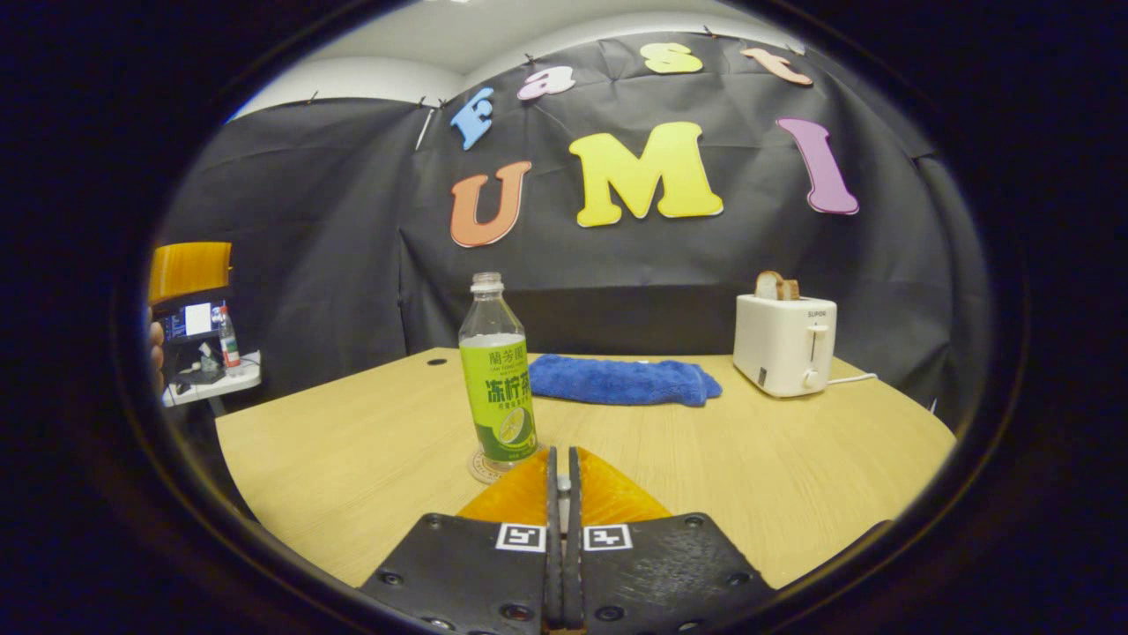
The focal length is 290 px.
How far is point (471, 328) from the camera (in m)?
0.223
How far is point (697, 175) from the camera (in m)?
0.501
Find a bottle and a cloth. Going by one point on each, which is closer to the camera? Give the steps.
Bottle: pixel (491, 333), depth ~ 22.0 cm
Cloth: pixel (566, 377), depth ~ 53.6 cm
Comparison: 22.0 < 53.6
Closer to the camera: bottle
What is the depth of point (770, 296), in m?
0.405
